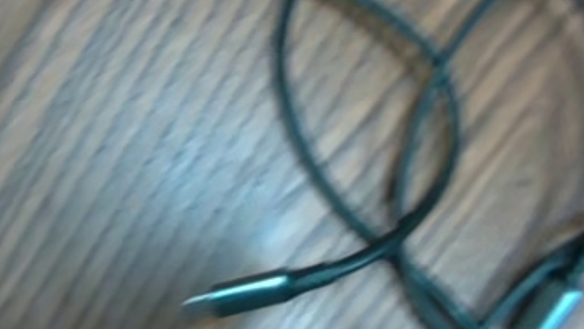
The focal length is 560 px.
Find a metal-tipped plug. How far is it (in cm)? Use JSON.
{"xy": [252, 292], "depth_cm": 16.0}
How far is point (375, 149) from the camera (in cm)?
18.6
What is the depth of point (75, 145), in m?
0.180
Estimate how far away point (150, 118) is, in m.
0.183
